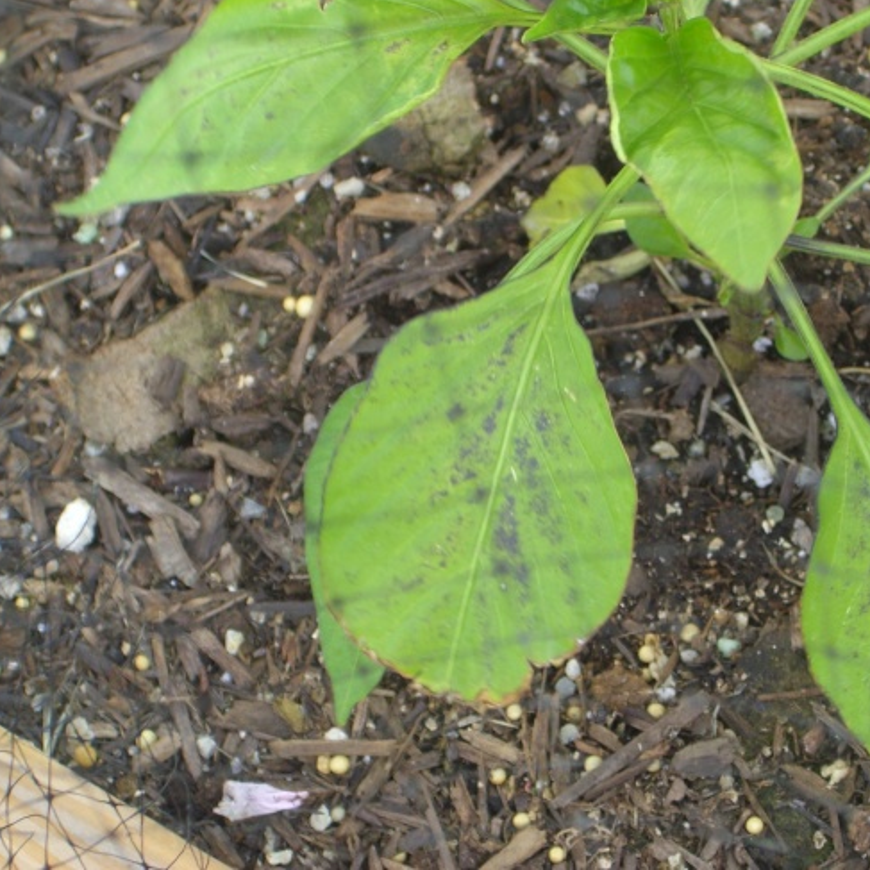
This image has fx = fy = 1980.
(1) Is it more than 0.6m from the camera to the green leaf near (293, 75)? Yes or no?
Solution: no
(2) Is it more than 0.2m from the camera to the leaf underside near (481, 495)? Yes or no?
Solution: yes
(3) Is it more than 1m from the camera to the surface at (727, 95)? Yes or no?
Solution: no
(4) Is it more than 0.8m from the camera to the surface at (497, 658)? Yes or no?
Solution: no
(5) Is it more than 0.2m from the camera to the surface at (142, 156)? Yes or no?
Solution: yes
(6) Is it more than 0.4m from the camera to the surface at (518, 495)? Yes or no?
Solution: yes
